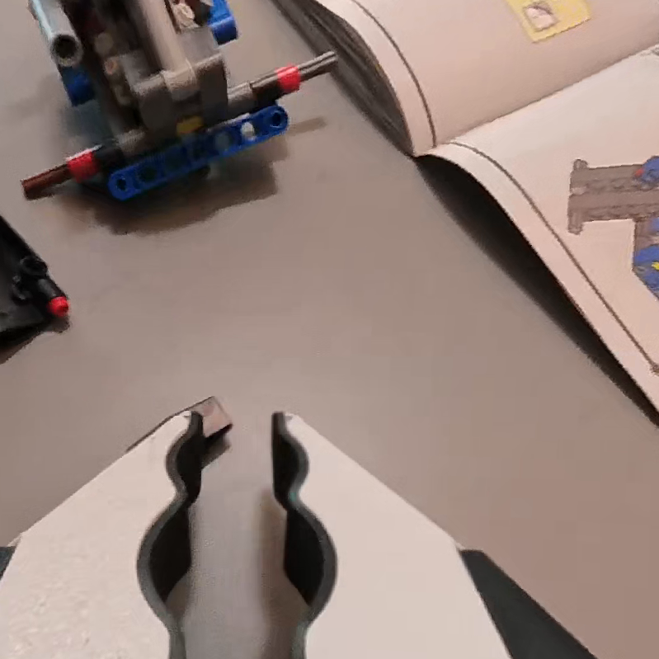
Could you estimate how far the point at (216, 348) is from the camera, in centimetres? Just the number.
18.8
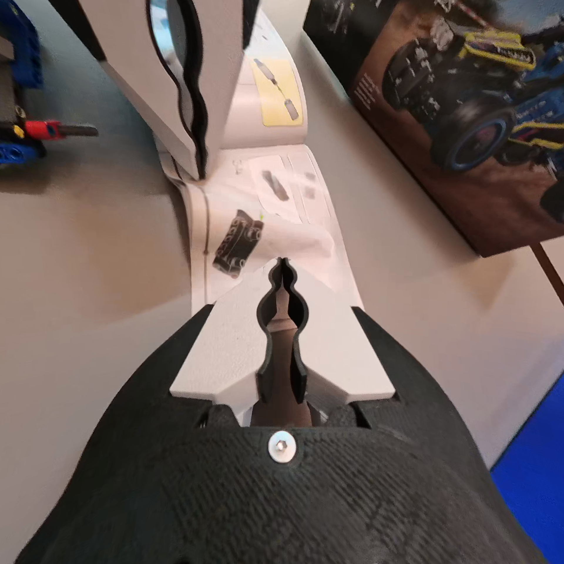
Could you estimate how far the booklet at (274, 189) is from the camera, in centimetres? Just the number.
15.7
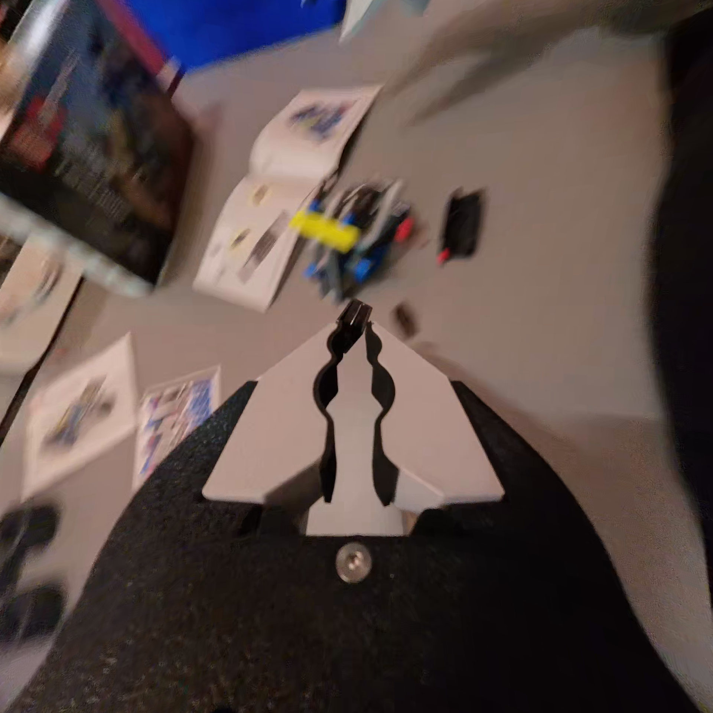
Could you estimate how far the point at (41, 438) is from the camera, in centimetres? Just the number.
30.2
